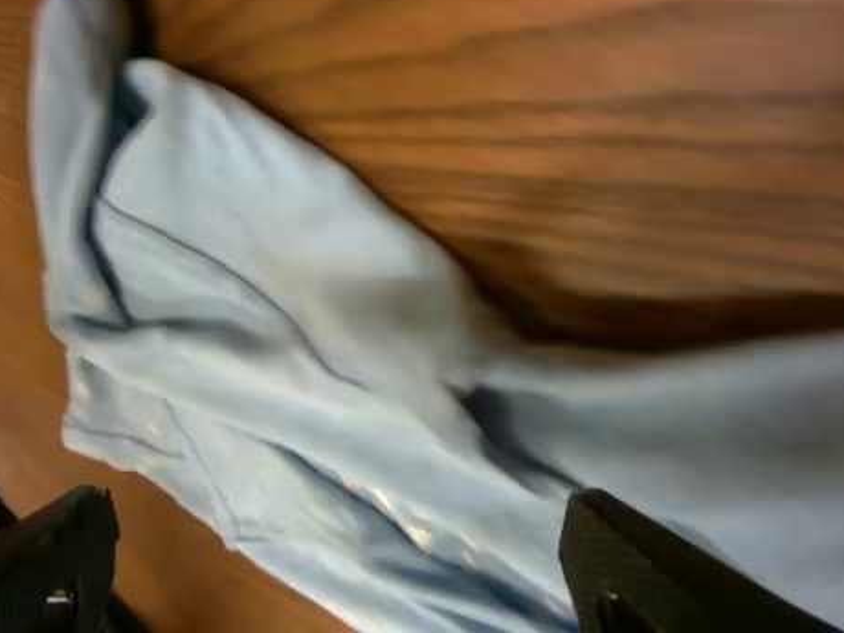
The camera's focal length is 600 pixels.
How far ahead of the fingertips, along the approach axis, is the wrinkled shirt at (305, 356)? about 11.0 centimeters
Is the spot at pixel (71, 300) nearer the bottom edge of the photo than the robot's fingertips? no
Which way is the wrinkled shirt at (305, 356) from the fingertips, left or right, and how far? 1.2 centimeters left
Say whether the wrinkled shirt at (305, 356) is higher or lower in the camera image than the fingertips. higher
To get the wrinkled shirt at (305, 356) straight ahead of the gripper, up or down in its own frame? down
